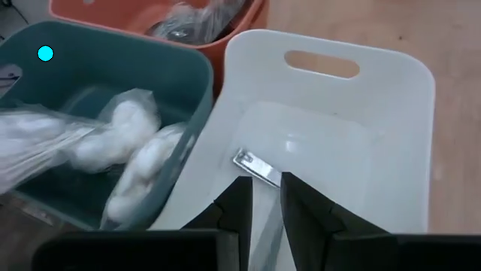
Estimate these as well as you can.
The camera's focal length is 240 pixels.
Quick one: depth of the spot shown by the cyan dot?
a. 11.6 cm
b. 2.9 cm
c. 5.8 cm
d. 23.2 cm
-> d
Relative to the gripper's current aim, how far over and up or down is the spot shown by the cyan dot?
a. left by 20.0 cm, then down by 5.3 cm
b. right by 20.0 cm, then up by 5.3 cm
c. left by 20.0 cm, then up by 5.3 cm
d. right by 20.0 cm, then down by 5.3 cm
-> c
